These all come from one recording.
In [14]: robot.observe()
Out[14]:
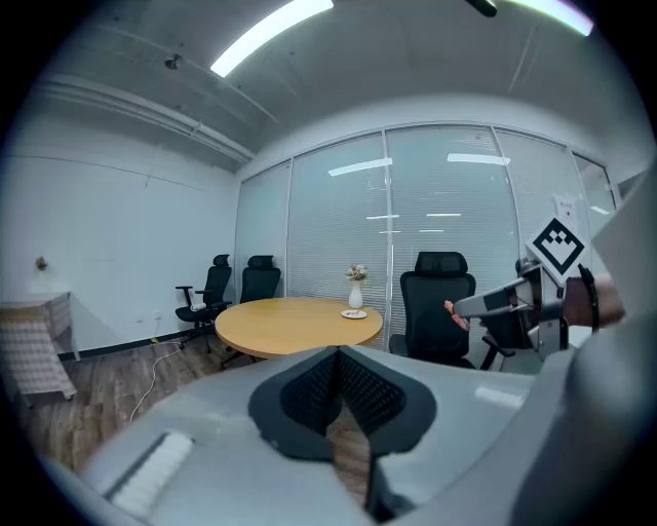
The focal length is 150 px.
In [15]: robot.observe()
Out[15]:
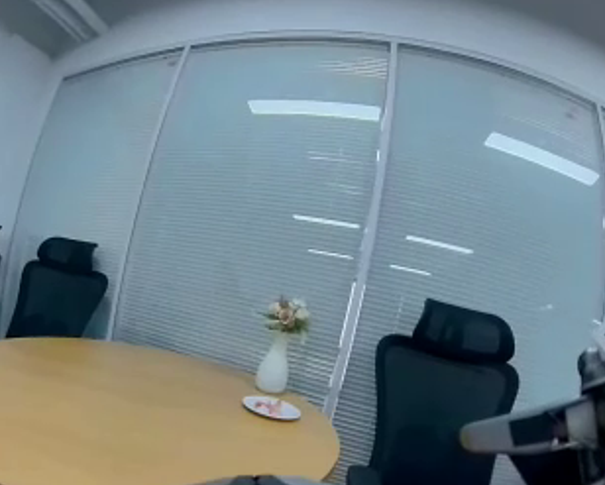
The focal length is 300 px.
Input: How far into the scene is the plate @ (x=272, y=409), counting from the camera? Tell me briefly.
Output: 67 cm from the camera.
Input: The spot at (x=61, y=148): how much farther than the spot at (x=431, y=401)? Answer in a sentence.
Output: The gap is 75 cm.
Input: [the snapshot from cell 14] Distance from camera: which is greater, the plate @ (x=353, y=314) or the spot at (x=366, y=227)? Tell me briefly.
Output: Probably the spot at (x=366, y=227).
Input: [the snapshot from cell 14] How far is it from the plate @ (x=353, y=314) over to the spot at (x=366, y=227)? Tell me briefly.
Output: About 77 cm apart.
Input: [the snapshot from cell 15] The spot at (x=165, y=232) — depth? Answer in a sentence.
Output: The depth is 131 cm.
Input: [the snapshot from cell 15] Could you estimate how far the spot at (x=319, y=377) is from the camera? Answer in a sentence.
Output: It's about 108 cm away.
